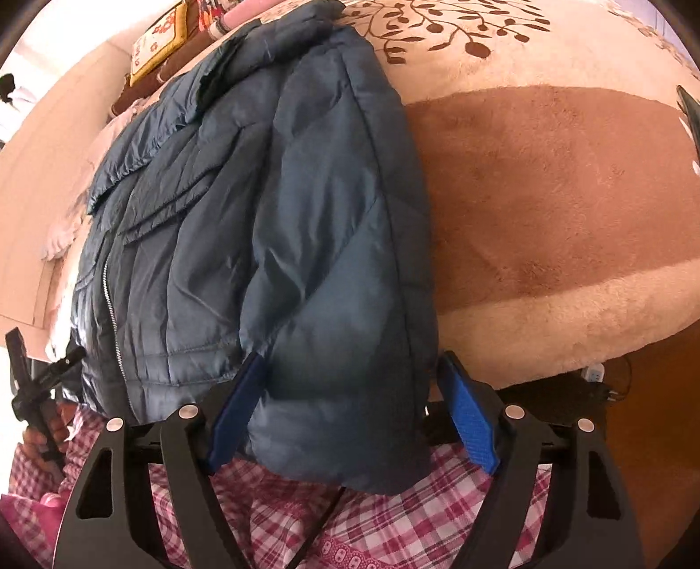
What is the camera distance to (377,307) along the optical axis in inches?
3.80

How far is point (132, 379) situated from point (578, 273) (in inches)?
11.93

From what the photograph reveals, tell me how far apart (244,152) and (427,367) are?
15.6 centimetres

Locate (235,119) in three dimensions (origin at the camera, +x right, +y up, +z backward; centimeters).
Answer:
(-8.6, 12.4, -16.7)

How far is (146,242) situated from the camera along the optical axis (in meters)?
0.172

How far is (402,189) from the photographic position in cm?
10.6

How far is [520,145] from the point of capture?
0.382 feet

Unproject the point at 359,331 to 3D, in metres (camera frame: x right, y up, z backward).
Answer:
(0.003, -0.017, -0.098)

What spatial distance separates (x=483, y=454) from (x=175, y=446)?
8.6 centimetres

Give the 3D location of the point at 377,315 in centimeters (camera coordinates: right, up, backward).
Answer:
(1.0, -1.1, -9.6)

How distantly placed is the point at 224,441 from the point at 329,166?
0.117 m

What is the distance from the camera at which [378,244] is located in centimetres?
10.1

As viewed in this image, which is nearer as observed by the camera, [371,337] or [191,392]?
[371,337]

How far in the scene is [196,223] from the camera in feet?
0.473

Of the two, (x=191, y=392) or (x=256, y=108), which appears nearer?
(x=191, y=392)

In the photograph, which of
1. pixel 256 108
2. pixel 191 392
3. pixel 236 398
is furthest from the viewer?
pixel 256 108

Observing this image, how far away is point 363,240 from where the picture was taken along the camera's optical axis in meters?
0.104

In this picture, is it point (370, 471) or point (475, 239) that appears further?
point (475, 239)

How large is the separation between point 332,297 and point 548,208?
4.45 inches

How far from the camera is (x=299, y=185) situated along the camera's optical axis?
0.409 feet

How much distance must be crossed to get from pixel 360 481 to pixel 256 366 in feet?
0.221

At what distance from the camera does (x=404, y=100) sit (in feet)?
0.502

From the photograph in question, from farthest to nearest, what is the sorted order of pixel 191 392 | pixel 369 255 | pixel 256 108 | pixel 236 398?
pixel 256 108 > pixel 191 392 > pixel 369 255 > pixel 236 398
